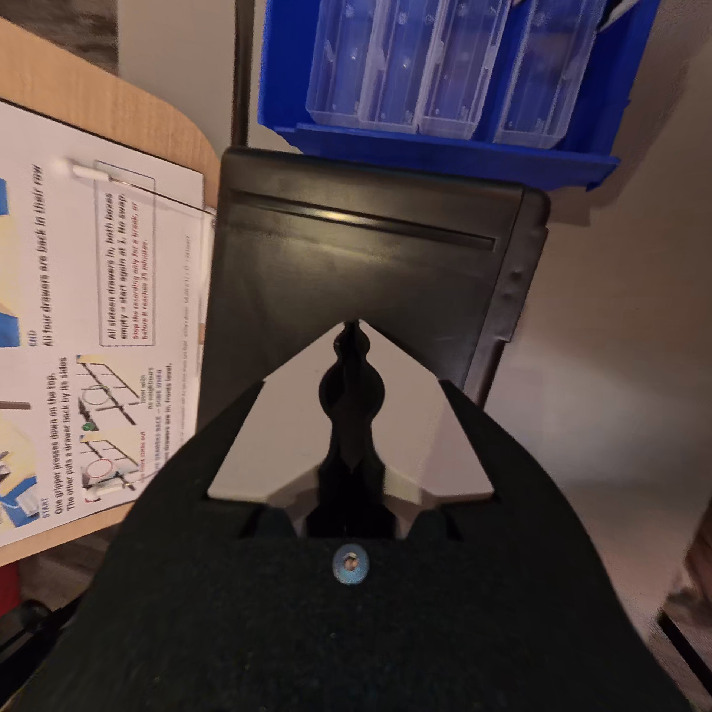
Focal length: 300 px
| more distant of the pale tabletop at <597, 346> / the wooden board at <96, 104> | the pale tabletop |
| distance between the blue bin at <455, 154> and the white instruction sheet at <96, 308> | 30.8 centimeters |
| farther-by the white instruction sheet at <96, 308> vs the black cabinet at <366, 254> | 7.0 centimeters |
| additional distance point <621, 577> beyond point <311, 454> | 28.9 centimeters |
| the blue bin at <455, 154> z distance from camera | 25.6 centimeters |
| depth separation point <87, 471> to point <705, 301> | 5.9 centimeters |
